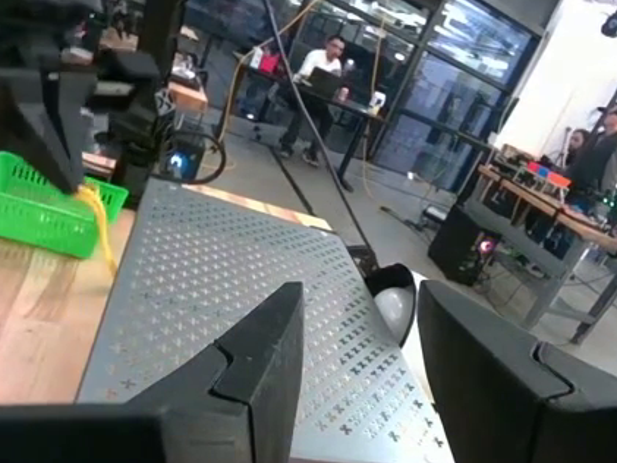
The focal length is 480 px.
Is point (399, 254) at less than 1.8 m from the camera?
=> no
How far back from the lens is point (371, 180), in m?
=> 5.3
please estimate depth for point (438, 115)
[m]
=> 5.0
